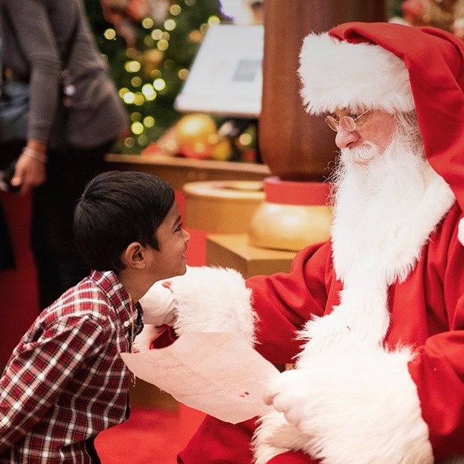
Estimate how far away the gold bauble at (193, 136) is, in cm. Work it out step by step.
Edge pixels: (196, 113), (196, 158)
True span ≈ 18.8 cm
Apparent span = 158 - 113 = 45 px
Focal length ≈ 1010 px
Distance = focal length * true span / apparent span = 1010 * 18.8 / 45 = 422.0 cm
